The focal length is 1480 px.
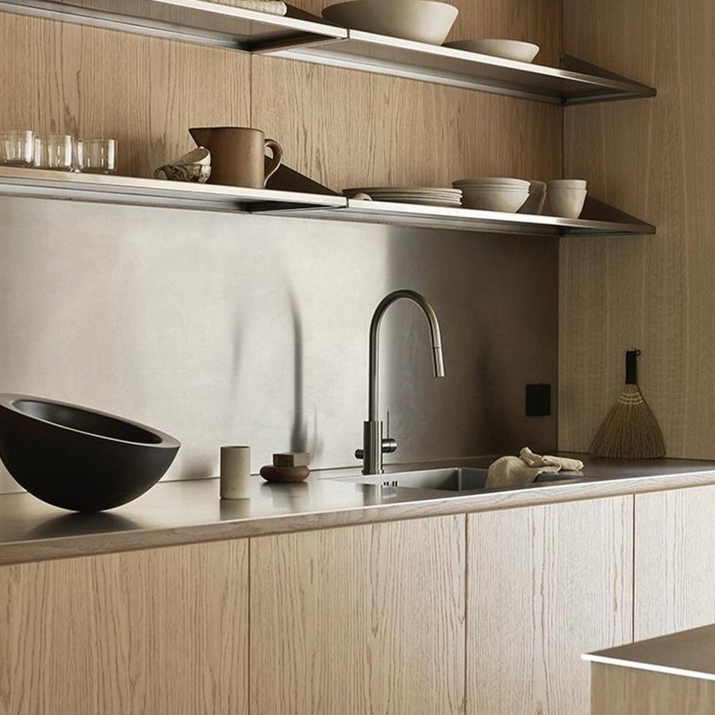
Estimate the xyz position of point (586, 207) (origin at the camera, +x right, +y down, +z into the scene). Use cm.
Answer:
(65, -42, 418)

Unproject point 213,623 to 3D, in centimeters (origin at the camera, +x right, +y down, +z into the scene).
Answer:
(-25, 46, 256)

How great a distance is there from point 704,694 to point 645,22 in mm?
2786

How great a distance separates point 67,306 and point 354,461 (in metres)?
0.94

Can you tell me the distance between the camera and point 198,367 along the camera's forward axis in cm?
333

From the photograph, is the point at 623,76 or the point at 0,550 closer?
the point at 0,550

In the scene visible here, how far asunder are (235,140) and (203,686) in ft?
3.73

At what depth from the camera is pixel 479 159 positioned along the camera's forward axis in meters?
4.03

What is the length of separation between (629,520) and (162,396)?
3.69 feet

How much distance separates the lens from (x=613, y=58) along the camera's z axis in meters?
4.19

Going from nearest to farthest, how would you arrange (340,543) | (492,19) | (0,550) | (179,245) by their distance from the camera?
(0,550), (340,543), (179,245), (492,19)

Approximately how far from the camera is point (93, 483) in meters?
2.57

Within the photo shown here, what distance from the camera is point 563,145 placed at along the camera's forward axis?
4319 mm

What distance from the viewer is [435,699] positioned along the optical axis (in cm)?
298

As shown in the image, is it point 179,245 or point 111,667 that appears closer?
point 111,667

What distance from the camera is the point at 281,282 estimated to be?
351 cm

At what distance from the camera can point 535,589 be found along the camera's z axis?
3.21 m

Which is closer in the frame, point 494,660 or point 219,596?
point 219,596

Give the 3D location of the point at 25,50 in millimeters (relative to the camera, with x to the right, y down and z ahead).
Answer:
(-671, -619, 2967)

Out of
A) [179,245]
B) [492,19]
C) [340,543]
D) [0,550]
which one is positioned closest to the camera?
[0,550]

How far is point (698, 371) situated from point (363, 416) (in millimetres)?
960

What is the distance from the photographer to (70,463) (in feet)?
8.36

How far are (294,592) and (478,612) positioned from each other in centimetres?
53
